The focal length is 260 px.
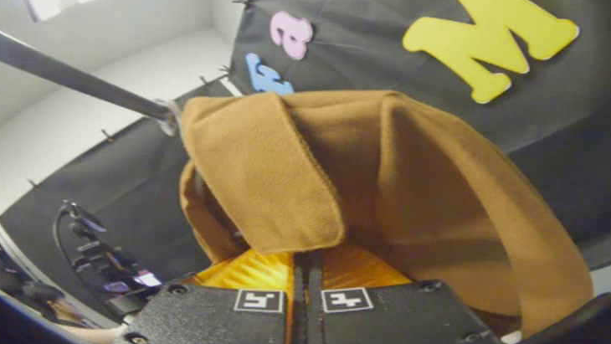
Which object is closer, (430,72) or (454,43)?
(454,43)

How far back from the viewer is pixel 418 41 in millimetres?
467

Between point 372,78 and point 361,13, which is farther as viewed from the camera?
point 372,78

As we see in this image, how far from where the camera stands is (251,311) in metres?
0.066

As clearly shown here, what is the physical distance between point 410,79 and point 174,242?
4.040 feet

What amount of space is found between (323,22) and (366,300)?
768 mm

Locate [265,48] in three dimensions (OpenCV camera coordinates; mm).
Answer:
(-159, -551, 890)

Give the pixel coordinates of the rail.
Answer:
(51,69)

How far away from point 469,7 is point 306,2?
1.584 ft

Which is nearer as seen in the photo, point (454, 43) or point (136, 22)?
point (454, 43)

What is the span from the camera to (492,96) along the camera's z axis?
0.422m

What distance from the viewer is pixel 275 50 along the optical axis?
86.2 cm

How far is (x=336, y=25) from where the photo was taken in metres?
0.592

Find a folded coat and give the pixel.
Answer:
(419, 181)

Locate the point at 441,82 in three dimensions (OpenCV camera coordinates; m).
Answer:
(0.335, -0.239, 0.513)

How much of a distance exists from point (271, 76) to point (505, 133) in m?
0.922

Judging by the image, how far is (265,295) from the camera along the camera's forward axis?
0.247ft

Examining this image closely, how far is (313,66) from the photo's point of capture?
31.51 inches

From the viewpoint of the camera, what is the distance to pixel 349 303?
70mm
